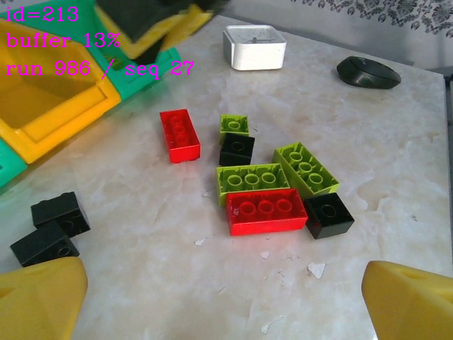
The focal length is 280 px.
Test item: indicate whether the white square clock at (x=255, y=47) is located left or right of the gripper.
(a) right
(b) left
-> (a) right
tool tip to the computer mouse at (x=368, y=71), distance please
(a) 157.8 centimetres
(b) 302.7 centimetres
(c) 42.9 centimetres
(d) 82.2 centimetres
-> (c) 42.9 centimetres
